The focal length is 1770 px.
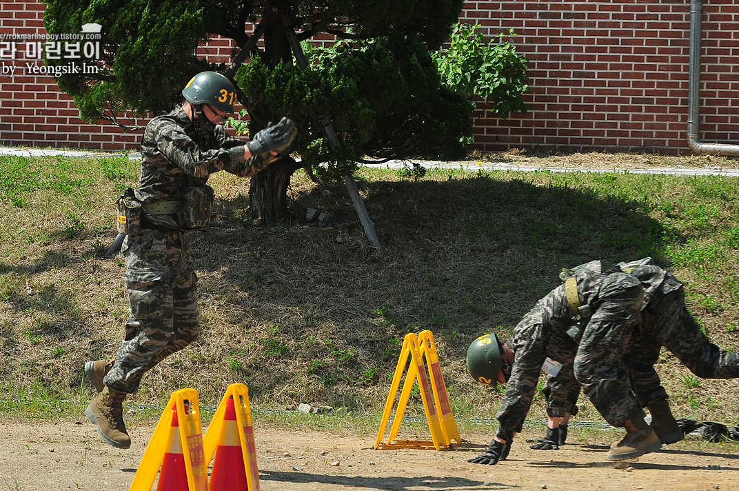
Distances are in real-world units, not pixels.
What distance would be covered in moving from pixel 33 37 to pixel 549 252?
10558 millimetres

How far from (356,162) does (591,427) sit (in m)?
4.68

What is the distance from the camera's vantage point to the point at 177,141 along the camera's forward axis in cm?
1078

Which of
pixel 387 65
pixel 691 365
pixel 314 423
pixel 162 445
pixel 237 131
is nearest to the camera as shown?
pixel 162 445

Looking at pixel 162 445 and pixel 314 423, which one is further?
pixel 314 423

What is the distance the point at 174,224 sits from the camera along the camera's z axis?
1136 cm

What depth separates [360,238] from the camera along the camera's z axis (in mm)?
19661

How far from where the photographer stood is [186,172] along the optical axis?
35.3 ft

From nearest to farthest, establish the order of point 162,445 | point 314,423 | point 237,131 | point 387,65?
point 162,445 < point 314,423 < point 387,65 < point 237,131

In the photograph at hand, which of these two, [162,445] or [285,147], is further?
[285,147]

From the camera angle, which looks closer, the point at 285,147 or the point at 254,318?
the point at 285,147

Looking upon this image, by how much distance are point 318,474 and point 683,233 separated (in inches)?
360

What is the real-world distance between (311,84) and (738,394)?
16.6ft

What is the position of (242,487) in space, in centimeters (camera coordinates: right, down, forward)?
(-58, 110, 805)

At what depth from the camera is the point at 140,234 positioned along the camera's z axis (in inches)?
449

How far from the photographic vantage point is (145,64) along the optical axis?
17314 mm

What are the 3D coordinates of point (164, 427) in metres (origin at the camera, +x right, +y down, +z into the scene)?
(-0.90, 0.80, 7.76)

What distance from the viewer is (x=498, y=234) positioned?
1983cm

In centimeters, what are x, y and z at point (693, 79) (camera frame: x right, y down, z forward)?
(454, -232, 2495)

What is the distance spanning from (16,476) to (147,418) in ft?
14.1

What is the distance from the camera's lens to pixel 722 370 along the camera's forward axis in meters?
11.9

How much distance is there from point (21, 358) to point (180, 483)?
977cm

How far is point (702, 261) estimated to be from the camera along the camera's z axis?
18.6m
